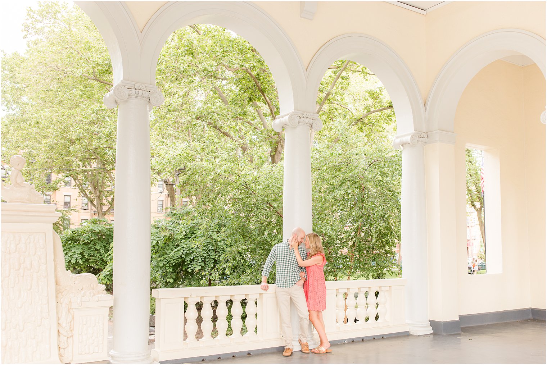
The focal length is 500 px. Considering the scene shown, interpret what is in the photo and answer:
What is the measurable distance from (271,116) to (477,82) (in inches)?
233

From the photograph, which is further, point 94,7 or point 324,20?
point 324,20

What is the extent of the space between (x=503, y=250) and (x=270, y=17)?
629 centimetres

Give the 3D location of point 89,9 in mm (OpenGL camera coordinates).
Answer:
(-2134, 2007, -5789)

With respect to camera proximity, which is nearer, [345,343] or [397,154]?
[345,343]

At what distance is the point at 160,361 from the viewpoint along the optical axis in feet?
19.1

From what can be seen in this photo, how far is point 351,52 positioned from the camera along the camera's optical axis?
7.86 meters

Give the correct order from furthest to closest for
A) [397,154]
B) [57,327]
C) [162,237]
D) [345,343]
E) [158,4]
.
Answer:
[162,237]
[397,154]
[345,343]
[158,4]
[57,327]

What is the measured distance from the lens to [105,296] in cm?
544

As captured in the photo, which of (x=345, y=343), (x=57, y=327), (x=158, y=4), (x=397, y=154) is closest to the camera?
(x=57, y=327)

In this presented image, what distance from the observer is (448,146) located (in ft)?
28.1

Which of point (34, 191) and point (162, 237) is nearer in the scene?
point (34, 191)

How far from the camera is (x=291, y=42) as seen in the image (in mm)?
7219

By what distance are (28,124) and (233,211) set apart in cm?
867

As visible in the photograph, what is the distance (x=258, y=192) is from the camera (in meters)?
9.98

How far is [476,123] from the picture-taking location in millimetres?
9469

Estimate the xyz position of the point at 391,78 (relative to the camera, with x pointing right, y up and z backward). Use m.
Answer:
(1.97, 1.74, -8.35)

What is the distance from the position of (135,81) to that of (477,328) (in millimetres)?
6908

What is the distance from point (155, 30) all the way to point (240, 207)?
455cm

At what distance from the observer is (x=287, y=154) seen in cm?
728

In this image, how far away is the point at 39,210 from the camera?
202 inches

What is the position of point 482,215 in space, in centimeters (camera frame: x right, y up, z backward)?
(830, -130, -1984)

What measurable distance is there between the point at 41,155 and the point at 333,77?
29.4 ft
